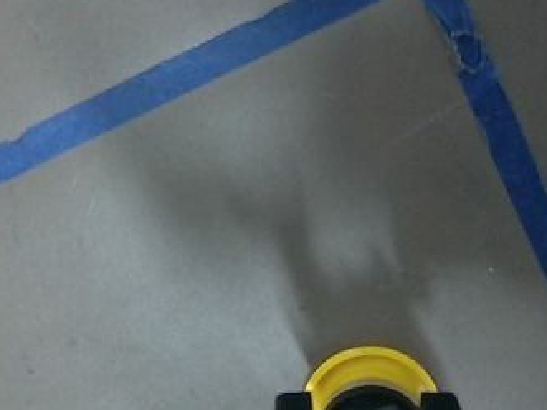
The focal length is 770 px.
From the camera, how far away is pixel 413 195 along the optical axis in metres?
0.206

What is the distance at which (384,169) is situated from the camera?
20.5 cm

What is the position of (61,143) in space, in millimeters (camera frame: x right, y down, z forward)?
(-57, -17, 210)

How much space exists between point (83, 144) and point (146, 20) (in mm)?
38

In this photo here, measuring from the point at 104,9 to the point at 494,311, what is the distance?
5.25 inches

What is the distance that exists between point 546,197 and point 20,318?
14.9cm

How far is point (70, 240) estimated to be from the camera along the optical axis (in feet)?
0.706

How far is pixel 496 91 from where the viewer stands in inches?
7.82

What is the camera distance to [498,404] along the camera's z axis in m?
0.216

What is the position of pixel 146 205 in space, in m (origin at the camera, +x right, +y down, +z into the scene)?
(-0.035, 0.000, 0.212)

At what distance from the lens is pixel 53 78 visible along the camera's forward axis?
0.677ft

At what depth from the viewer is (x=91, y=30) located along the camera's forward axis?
0.666ft

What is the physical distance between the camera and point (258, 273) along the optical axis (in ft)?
0.700

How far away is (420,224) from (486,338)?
3.7 centimetres

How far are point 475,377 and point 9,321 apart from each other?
132 millimetres

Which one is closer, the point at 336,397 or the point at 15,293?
the point at 336,397

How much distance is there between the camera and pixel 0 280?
0.219m

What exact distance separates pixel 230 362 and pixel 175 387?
0.017 meters

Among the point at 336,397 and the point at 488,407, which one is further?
the point at 488,407

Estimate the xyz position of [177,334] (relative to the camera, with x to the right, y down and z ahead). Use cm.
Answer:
(-2.7, 3.6, 21.9)
